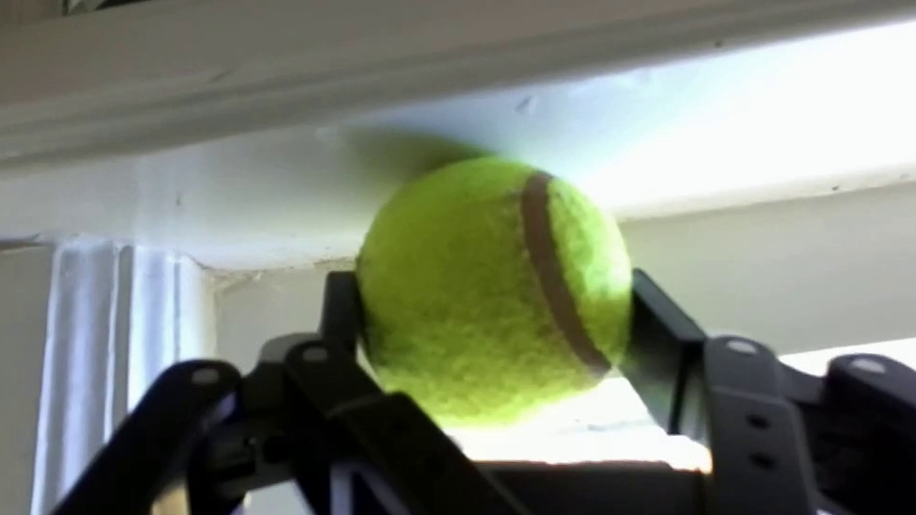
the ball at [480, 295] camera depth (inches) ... 5.3
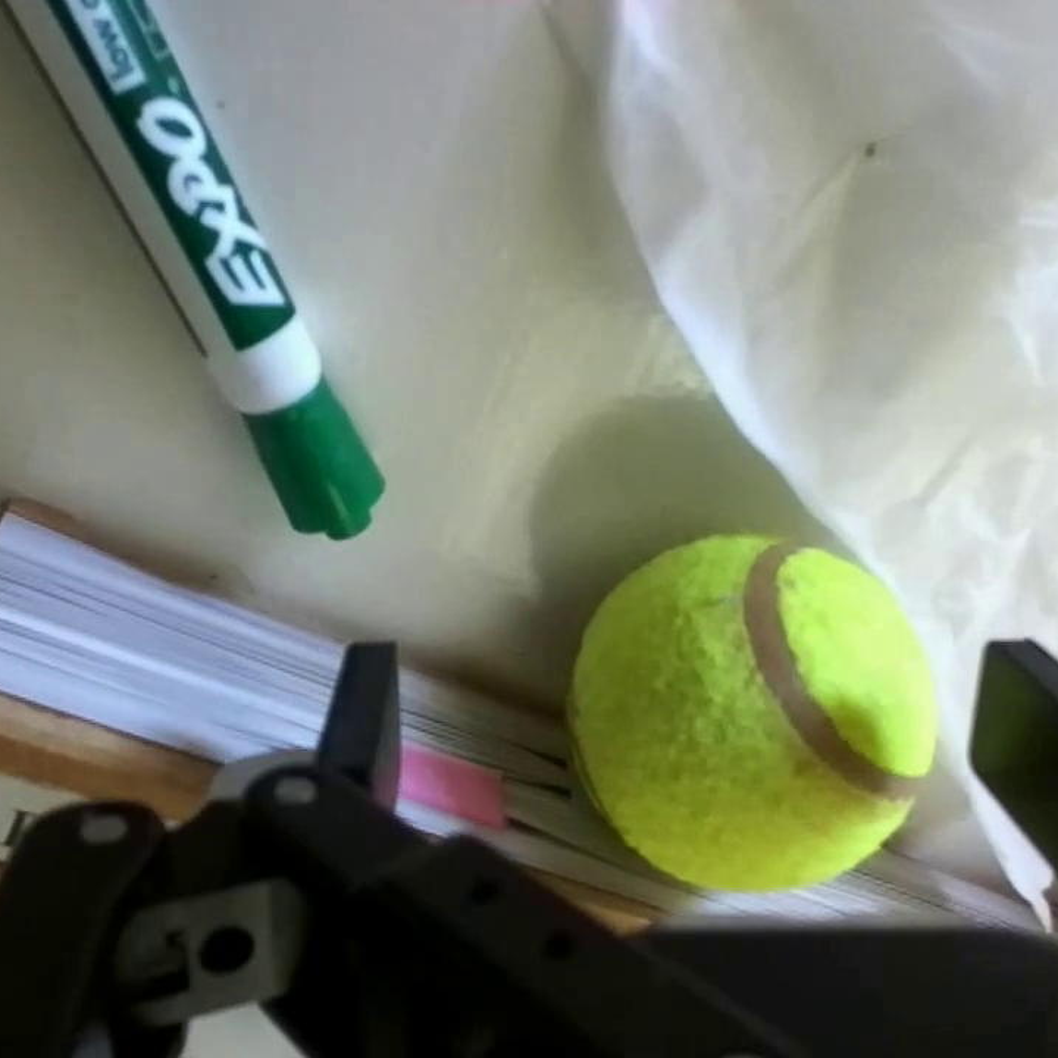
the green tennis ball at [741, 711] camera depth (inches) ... 6.6
